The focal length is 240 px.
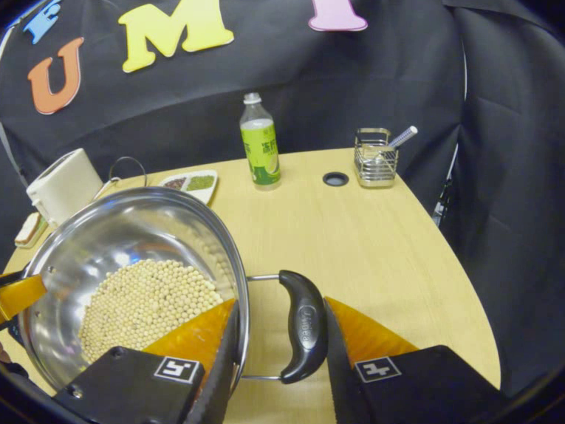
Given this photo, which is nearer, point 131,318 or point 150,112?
point 131,318

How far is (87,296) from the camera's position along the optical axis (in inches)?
7.02

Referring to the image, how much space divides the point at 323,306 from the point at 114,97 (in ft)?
2.739

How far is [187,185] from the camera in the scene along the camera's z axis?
0.516 metres

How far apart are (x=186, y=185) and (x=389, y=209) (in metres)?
0.435

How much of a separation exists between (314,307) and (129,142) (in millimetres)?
815

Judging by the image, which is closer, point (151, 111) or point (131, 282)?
point (131, 282)

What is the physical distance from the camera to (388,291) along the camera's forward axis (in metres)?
0.271

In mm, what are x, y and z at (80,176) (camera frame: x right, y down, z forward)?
(-568, -111, 480)

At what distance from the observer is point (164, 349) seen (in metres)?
0.073

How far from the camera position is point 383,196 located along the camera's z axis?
426 millimetres

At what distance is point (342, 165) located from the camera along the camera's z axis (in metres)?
0.537

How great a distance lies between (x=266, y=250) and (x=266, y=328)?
0.138 metres

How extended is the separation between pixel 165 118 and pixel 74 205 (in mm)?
399

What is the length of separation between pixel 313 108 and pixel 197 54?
390 mm

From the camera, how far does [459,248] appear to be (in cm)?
73.7

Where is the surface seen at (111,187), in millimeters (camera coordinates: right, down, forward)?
(-518, -85, 585)

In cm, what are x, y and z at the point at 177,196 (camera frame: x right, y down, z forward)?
(-8.9, -1.5, 18.8)

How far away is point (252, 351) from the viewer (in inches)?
9.05

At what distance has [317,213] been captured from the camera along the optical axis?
412 mm

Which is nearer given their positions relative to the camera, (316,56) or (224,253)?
(224,253)

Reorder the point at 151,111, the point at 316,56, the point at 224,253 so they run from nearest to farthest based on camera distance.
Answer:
the point at 224,253 < the point at 316,56 < the point at 151,111

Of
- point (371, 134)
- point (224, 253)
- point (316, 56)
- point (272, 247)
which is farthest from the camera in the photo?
point (316, 56)
